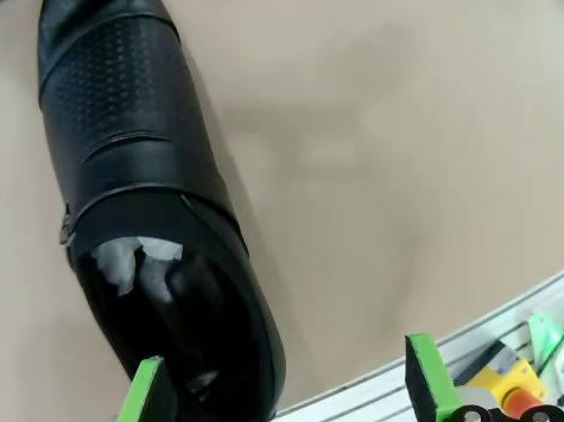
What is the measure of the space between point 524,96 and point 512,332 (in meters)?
0.293

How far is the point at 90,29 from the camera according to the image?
0.608ft

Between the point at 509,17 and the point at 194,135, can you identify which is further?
the point at 509,17

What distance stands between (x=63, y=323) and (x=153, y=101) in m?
0.159

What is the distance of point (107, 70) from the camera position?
0.573ft

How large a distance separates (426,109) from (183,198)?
0.547ft

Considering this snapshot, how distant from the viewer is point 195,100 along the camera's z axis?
19.9 cm

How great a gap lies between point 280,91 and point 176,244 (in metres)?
0.122

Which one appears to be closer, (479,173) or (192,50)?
(192,50)

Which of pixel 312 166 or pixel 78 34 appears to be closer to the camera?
pixel 78 34

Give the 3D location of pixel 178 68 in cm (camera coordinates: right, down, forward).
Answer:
(-4.9, -6.8, 19.2)

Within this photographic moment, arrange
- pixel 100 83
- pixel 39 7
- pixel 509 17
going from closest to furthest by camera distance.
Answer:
pixel 100 83 < pixel 39 7 < pixel 509 17

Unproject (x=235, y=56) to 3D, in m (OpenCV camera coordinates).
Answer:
(-0.026, -0.088, 0.233)

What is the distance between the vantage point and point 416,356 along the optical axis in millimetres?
121

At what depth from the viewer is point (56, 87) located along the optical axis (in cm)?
18.6

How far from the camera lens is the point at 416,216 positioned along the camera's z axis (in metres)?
0.257

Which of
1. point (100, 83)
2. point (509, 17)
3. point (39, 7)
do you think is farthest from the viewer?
point (509, 17)

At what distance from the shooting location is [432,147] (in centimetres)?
25.3

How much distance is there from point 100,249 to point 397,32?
0.678ft

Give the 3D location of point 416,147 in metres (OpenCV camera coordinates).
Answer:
(0.081, -0.039, 0.251)

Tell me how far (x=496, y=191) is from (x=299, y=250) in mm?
138

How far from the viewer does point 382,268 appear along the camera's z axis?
25.9 cm

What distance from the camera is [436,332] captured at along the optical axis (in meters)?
0.270
